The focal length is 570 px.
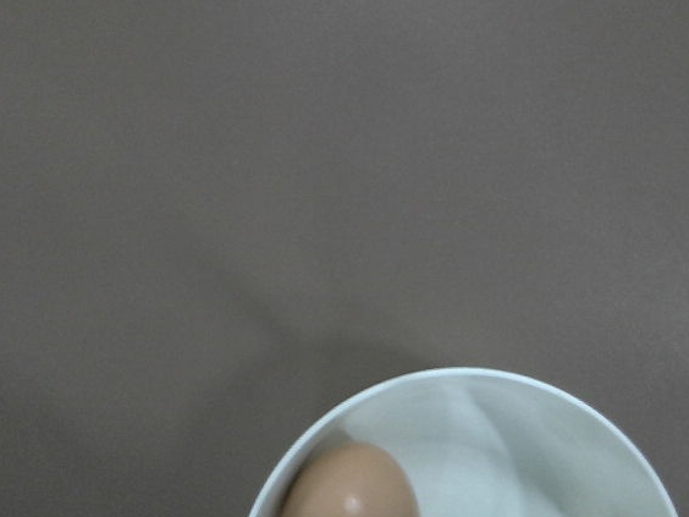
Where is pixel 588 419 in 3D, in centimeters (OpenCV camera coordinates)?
(6.4, 4.3, 14.8)

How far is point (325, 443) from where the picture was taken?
17.1 cm

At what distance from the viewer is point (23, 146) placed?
19.2 cm

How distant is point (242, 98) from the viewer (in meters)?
0.193

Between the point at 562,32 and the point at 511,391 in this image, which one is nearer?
the point at 511,391

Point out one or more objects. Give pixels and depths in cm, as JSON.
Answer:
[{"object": "egg", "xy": [349, 501], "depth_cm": 15.6}]

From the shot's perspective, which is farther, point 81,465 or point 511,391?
point 81,465

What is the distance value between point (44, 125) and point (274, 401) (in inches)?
4.73

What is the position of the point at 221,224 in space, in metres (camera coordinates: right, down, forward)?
(-0.041, -0.012, 0.192)

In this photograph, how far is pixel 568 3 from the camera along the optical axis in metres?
0.196

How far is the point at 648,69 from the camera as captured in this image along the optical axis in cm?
19.5

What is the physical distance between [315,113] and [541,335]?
10.8cm

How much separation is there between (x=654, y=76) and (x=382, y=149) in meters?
0.099

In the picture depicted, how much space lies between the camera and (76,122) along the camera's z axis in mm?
193

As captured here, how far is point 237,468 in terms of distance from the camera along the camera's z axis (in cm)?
19.0

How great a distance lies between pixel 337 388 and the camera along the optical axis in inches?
7.52

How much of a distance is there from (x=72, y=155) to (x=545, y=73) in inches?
6.43

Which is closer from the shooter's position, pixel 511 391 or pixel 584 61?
pixel 511 391
